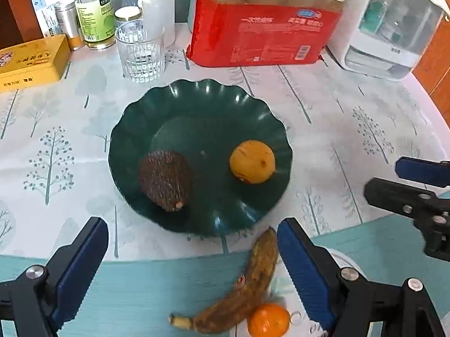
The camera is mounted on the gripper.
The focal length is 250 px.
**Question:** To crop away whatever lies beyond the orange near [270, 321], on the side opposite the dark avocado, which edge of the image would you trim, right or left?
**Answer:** Right

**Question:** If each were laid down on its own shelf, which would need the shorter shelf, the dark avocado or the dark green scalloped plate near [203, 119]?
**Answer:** The dark avocado

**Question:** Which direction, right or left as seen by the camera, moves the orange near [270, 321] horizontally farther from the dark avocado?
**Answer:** Right

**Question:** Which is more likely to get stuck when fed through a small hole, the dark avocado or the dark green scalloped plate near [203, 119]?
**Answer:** The dark green scalloped plate

